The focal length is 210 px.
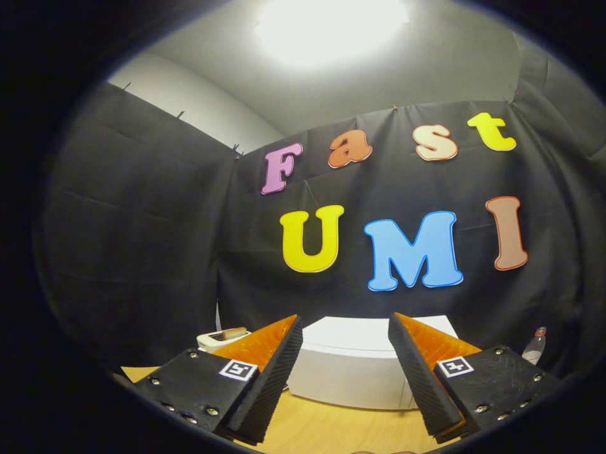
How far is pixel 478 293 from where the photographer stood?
44.6 centimetres

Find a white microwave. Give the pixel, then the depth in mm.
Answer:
[346,371], 297 mm

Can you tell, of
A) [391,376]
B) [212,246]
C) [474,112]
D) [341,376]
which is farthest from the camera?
[212,246]

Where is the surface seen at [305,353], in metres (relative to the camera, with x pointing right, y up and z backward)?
(-0.011, -0.305, -0.363)

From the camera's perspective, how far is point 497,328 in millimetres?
369

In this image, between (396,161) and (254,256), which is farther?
(254,256)

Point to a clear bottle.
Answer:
[534,347]

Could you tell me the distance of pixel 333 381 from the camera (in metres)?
0.301

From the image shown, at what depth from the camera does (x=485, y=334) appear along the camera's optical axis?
0.388 meters

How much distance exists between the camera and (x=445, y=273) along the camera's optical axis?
523 mm

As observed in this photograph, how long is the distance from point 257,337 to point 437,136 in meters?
0.980

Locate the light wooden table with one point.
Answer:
(328, 429)

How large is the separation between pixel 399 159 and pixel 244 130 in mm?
1893

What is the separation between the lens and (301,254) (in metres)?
0.840

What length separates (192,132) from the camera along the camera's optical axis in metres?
1.025

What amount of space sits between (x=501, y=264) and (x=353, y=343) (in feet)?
1.807

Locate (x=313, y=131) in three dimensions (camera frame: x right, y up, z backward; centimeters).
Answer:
(3.4, 63.3, -108.1)

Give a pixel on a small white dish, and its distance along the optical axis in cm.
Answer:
(214, 342), 50.9 cm

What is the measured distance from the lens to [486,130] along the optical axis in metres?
0.544

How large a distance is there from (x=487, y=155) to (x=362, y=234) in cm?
65.6

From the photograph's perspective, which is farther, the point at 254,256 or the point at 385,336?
the point at 254,256
